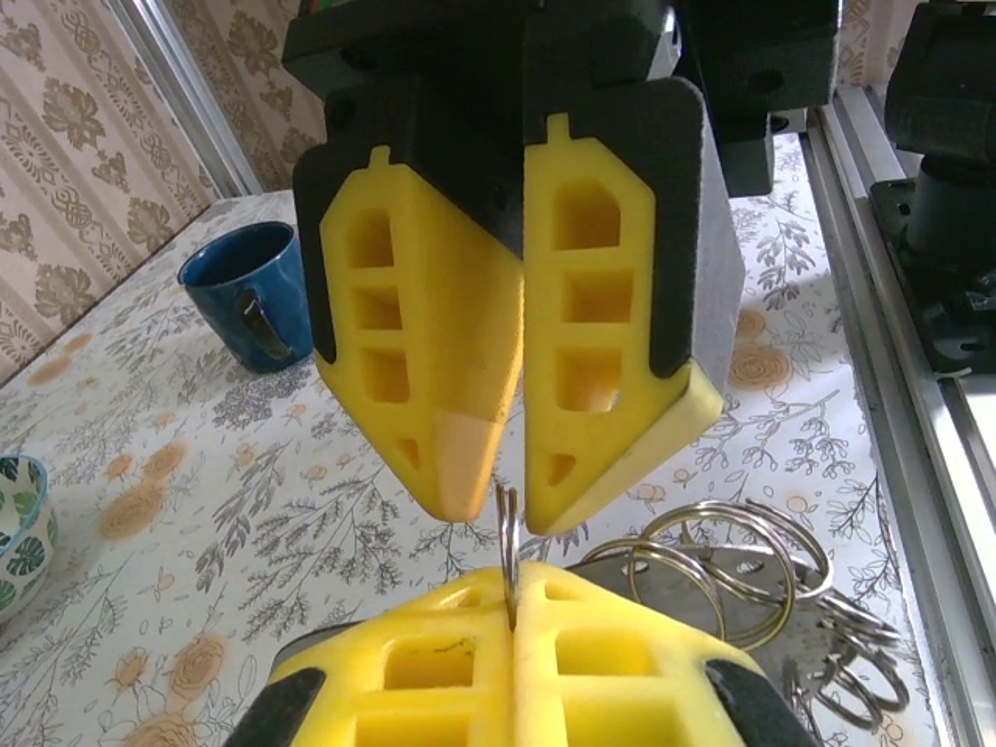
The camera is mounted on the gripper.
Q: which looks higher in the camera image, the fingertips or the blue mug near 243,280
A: The blue mug near 243,280 is higher in the camera image.
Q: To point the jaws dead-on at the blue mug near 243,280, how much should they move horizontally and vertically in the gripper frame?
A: The gripper should go 17.8 centimetres left and 4.9 centimetres down.
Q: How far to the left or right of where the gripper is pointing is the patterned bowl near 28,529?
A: From here, 26.0 centimetres left.
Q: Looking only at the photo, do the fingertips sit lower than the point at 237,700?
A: No.
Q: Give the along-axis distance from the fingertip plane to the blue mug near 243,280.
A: 32.4 centimetres.
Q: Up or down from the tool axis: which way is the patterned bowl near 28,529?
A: It's down.
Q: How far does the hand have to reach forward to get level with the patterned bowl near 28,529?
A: Approx. 18.5 centimetres.
